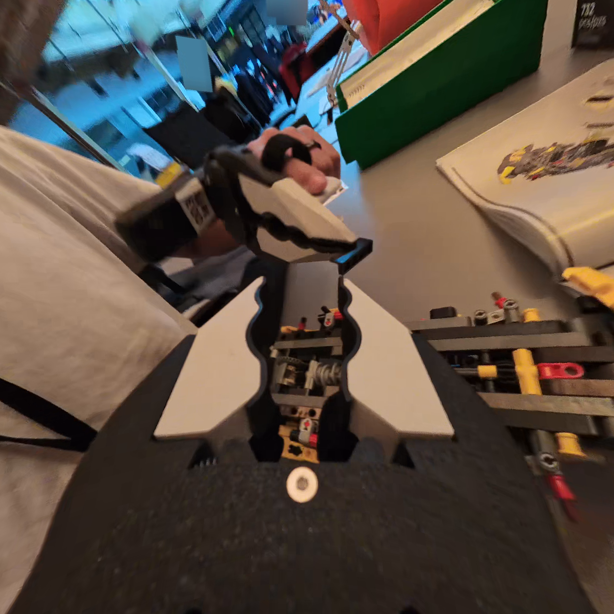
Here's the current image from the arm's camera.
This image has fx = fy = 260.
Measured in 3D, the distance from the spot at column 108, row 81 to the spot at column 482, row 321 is 732.2 centimeters.
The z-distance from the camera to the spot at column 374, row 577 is 3.9 centimeters.
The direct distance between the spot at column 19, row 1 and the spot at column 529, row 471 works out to 663.3 centimeters.
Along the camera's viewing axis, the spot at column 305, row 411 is 18.4 centimeters out.
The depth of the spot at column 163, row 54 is 483.4 centimeters.
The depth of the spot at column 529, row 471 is 5.5 centimeters.
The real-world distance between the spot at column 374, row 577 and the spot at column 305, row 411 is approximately 14.9 centimeters.
